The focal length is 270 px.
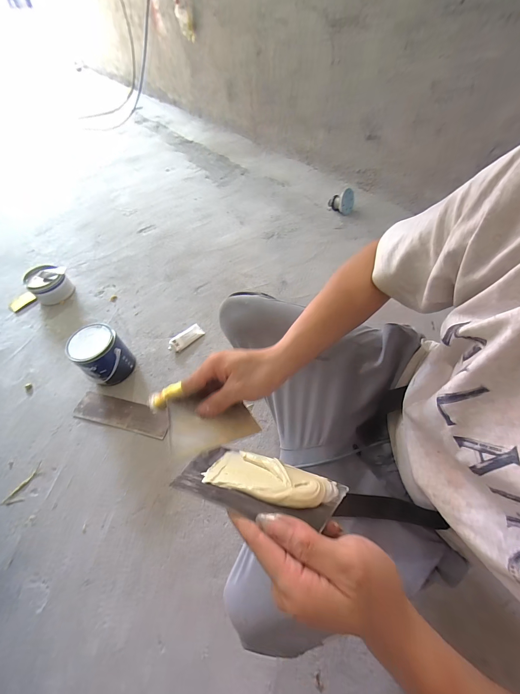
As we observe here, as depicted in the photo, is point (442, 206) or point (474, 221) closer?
point (474, 221)

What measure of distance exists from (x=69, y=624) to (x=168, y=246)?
1.314m

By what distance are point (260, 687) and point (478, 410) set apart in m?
0.678

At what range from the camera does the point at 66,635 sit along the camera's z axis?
59.0cm

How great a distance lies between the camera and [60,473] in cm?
77.9

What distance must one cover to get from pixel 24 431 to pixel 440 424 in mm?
1104

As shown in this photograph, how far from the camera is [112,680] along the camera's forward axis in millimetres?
546

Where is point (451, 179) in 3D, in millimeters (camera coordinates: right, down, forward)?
(752, -660, 1082)

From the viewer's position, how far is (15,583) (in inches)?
25.52

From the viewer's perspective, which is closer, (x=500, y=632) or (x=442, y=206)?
(x=442, y=206)

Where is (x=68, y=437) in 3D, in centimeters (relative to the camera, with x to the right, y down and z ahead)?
(-58.2, 27.4, 83.7)

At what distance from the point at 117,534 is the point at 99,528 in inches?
1.97

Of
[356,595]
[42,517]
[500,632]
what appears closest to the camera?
[356,595]

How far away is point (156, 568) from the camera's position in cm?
64.3

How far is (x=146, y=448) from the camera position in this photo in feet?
2.642

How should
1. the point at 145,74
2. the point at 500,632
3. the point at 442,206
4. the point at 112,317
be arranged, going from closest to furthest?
the point at 442,206 → the point at 500,632 → the point at 112,317 → the point at 145,74

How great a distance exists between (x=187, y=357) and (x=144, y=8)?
2.101 metres

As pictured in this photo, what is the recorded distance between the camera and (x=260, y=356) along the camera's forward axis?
316 mm

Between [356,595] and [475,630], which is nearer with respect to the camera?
[356,595]

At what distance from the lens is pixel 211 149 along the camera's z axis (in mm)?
1864

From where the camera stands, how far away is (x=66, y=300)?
1132 mm

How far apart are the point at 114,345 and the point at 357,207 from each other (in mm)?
1336

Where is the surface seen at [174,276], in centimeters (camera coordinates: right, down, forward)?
(-37.7, -30.8, 120.5)
